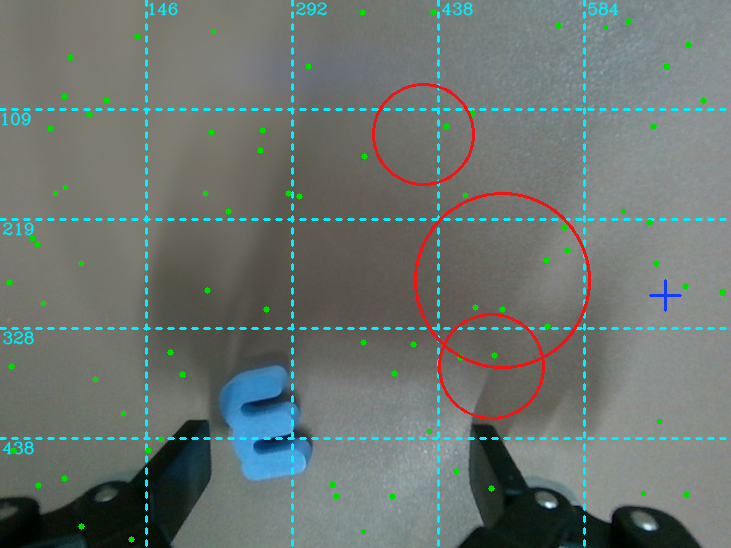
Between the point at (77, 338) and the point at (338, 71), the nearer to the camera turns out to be the point at (338, 71).
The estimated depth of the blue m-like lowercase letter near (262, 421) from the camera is 14.7 cm.
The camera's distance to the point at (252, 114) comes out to 13.7 cm.
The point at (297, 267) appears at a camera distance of 14.3 cm.
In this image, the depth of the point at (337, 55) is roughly 13.0 cm.
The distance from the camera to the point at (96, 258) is 15.3 cm.
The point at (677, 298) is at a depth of 12.8 cm.
